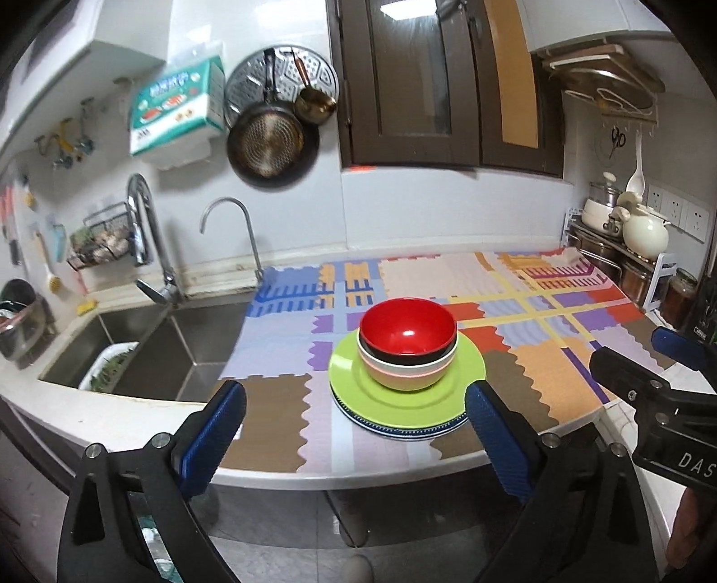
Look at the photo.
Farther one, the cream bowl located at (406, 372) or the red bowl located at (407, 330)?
the red bowl

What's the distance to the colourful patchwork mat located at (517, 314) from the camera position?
~47.4 centimeters

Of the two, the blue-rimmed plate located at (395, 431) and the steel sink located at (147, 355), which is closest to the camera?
the blue-rimmed plate

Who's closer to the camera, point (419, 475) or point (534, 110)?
point (419, 475)

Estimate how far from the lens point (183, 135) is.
~42.8 centimeters

